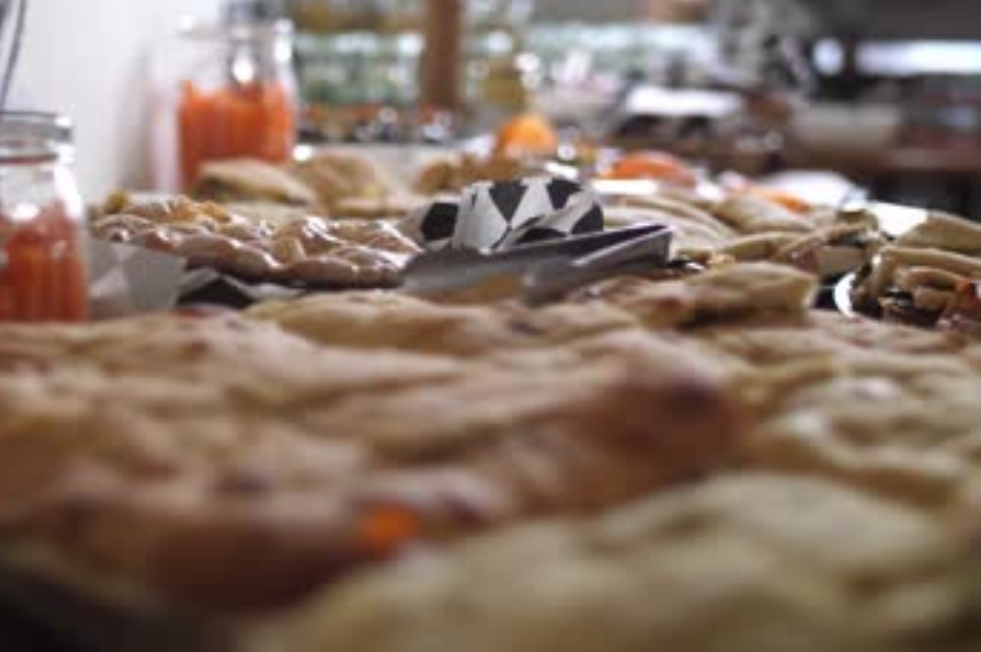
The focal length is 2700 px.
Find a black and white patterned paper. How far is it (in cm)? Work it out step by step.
Location: (507, 215)
Edges: (404, 227), (599, 204)
Apparent size = sqrt((599 - 404)^2 + (227 - 204)^2) = 196 px
Actual size ≈ 12.9 cm
Depth = focal length * actual size / apparent size = 2700 * 12.9 / 196 = 177.7 cm
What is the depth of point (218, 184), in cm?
230.0
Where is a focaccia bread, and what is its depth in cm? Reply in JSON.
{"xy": [298, 447], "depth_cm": 130.3}
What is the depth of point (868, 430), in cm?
142.7
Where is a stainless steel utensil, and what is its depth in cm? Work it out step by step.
Location: (544, 261)
Edges: (404, 278), (667, 250)
Apparent size = sqrt((667 - 404)^2 + (278 - 250)^2) = 264 px
Actual size ≈ 16.5 cm
Depth = focal length * actual size / apparent size = 2700 * 16.5 / 264 = 168.8 cm
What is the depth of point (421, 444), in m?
1.309
